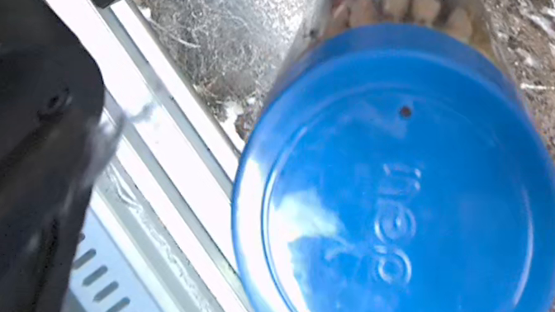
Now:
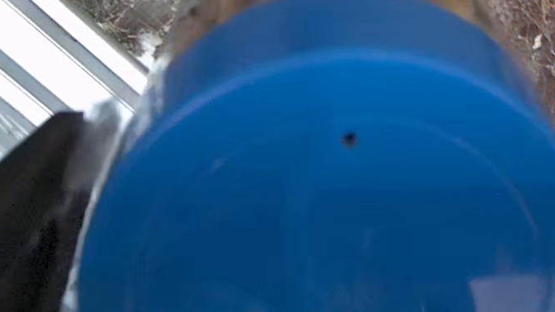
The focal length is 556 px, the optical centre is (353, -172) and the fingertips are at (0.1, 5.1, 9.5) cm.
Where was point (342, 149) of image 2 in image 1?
[402, 118]
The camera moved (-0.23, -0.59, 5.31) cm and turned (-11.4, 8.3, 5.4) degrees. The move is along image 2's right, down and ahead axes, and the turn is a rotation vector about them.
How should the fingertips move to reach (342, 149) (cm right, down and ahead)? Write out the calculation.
Same point in image 1: (402, 118)
Lens distortion: small
Corrected for the turn = (402, 118) rotated by (11.4, -8.3, -5.4) degrees = (340, -14)
Parallax in y = -14 − 149 = -163 px
Pixels from centre = -14 − (-172) = 158 px
Depth = (focal length × move down − pixels from centre × move ahead) ÷ parallax = (556 × (-0.59) − 158 × 5.31) ÷ (-163) = (-328.04 − 838.98) ÷ (-163) = -1167.02 ÷ (-163) = 7.2 cm
Right of the camera ≈ -0.2 cm
Down from the camera ≈ 3.9 cm
Offset = (right, down, depth) − fingertips = (-0.2, 3.9, 7.2) − (0.1, 5.1, 9.5) = (-0.3, -1.2, -2.3) cm
Between the fingers? no
